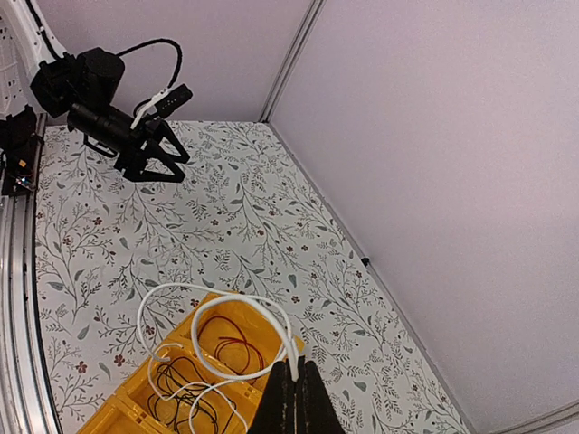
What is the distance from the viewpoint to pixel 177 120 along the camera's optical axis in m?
0.847

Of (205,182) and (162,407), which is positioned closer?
(162,407)

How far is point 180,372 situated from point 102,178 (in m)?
0.448

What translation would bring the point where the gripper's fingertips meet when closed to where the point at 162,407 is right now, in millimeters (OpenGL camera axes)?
(-190, -230, -271)

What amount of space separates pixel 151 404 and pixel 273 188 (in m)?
0.588

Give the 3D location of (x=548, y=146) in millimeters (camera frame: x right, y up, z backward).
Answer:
(455, 122, -403)

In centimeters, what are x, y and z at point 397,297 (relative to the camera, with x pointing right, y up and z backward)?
(26.4, -20.4, -71.6)

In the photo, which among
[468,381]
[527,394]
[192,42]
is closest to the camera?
[527,394]

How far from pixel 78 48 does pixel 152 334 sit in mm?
701

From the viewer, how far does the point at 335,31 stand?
2.516 ft

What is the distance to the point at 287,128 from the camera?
0.991m

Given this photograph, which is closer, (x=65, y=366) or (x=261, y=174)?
(x=65, y=366)

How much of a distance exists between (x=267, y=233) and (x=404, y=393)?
1.521ft

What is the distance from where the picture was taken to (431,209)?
0.624 m

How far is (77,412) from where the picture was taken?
30.2cm

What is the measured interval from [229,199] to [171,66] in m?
0.435

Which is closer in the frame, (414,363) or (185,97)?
(185,97)

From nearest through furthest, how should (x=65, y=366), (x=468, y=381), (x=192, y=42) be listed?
(x=65, y=366) < (x=468, y=381) < (x=192, y=42)

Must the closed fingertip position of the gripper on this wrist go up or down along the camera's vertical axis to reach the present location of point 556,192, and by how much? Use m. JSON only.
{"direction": "up", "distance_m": 0.092}

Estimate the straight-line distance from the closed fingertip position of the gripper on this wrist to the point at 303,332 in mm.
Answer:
494

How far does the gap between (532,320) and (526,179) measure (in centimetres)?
27.2

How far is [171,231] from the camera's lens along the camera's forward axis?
0.591 metres

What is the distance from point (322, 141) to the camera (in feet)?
2.854

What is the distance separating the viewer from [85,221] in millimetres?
512

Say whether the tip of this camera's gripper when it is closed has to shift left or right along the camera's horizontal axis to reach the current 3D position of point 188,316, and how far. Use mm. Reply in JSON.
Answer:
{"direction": "left", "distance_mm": 164}

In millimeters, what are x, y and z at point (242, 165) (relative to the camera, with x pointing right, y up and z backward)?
(-132, 132, -818)

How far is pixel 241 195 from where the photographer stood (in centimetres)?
73.9
